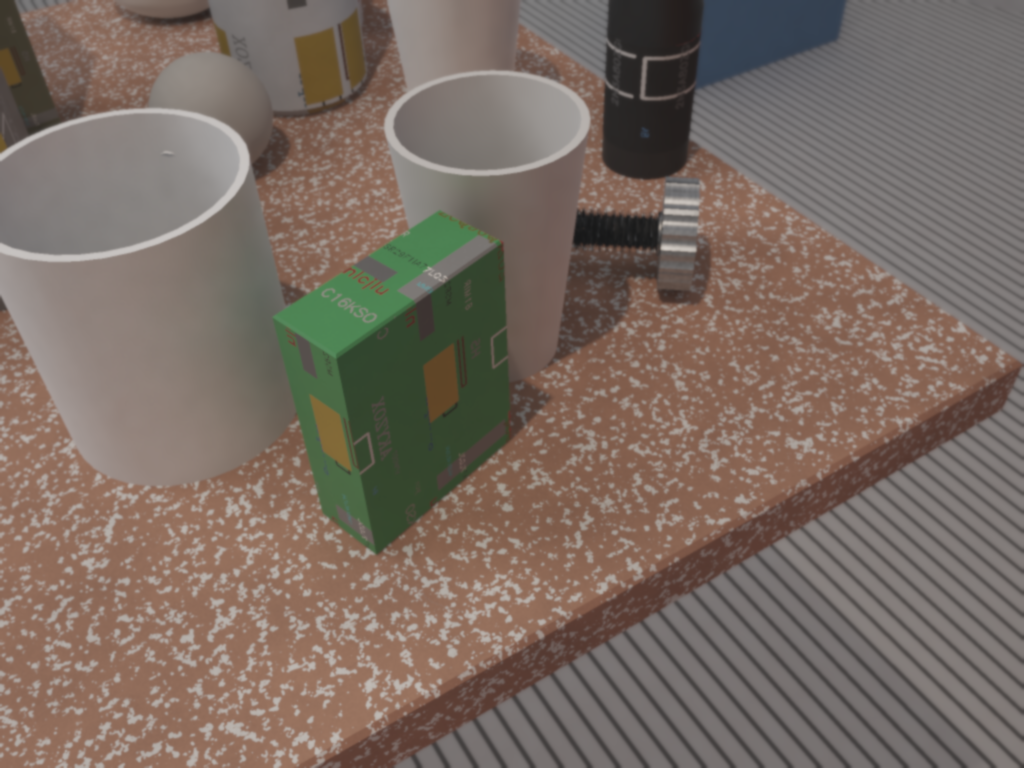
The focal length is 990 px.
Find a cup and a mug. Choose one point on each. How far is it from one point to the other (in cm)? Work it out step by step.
Cup: pixel (502, 199), depth ≈ 32.3 cm
Mug: pixel (152, 313), depth ≈ 30.8 cm
Offset in the image plane ≈ 11.6 cm
Depth offset = 32.3 - 30.8 = 1.5 cm
Distance = √(offset in the image plane² + depth offset²) = √(11.6² + 1.5²) = 11.7 cm
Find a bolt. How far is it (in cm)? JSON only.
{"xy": [651, 232], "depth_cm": 41.5}
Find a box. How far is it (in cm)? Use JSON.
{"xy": [401, 375], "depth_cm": 29.9}
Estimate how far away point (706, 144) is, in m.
2.11
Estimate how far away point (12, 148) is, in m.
0.34
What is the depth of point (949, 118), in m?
2.16
